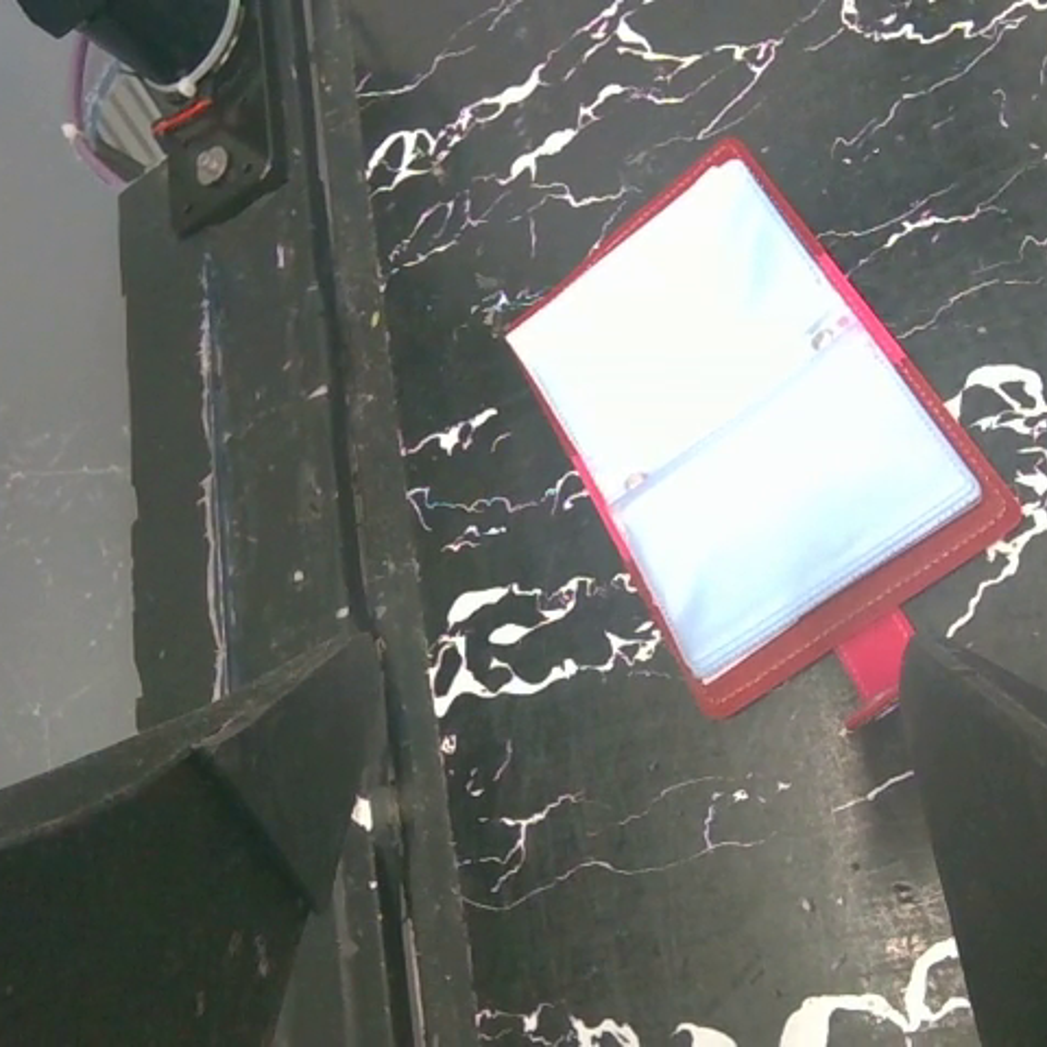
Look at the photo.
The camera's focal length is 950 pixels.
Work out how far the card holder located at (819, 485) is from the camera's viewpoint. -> 26.7 centimetres
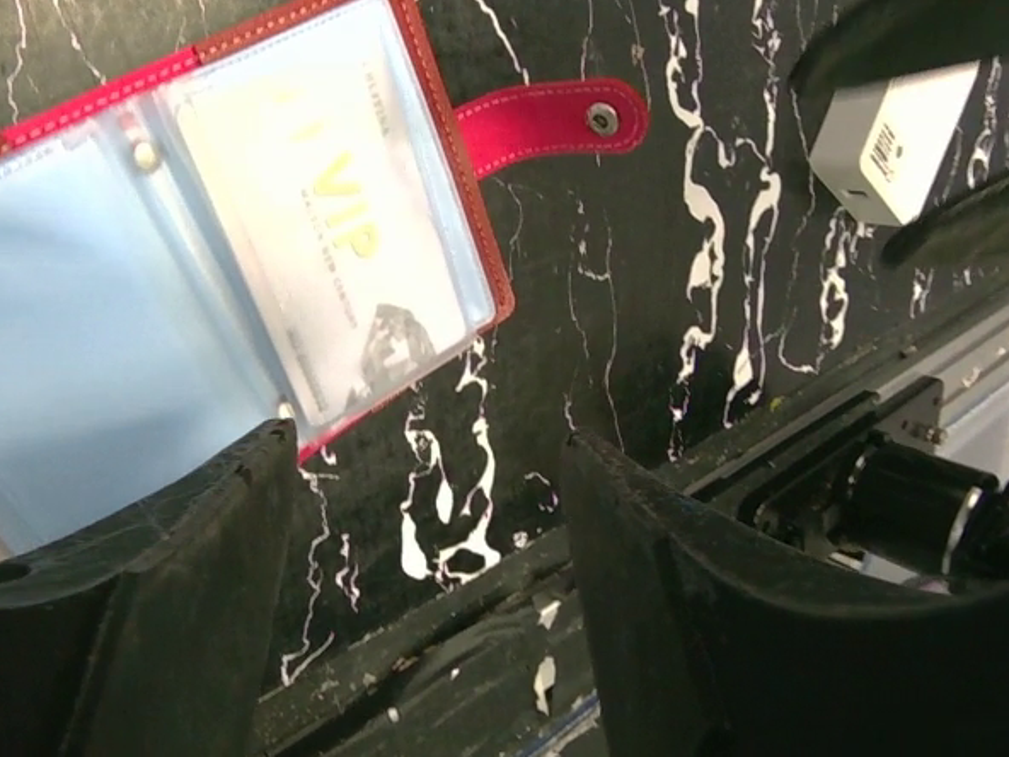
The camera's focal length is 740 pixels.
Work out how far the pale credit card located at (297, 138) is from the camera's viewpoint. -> 17.4 centimetres
